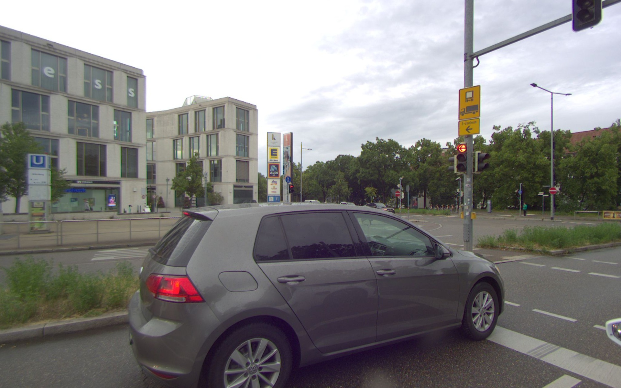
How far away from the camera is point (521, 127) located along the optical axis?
49657 millimetres

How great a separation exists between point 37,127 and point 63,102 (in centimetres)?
338

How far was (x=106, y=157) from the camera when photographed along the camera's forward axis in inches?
1376

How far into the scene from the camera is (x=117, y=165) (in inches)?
1411

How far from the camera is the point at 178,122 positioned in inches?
2133

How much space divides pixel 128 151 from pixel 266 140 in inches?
626

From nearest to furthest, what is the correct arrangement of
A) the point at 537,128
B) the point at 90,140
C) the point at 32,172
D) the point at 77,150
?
the point at 32,172 < the point at 90,140 < the point at 77,150 < the point at 537,128

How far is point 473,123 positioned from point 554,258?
4.12m

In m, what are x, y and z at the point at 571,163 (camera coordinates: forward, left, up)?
(42.12, -34.14, 4.16)

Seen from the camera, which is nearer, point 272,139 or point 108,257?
point 108,257

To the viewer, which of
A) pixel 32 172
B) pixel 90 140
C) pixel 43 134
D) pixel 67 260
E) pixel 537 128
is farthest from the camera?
pixel 537 128

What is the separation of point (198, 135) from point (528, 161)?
2001 inches

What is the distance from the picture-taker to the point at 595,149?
40377 millimetres

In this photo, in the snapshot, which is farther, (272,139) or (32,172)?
(272,139)

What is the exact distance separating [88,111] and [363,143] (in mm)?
45561

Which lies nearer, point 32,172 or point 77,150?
point 32,172

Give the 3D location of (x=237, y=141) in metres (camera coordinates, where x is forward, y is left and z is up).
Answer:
(50.12, 11.92, 8.33)

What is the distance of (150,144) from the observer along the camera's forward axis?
57007mm

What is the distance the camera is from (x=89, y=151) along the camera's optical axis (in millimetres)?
37617

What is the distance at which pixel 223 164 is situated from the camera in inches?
1900

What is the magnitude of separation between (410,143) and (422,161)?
42.3ft

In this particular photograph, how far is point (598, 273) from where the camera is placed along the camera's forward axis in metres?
6.72

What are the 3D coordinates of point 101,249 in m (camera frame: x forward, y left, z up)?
(10.96, 7.28, -1.75)
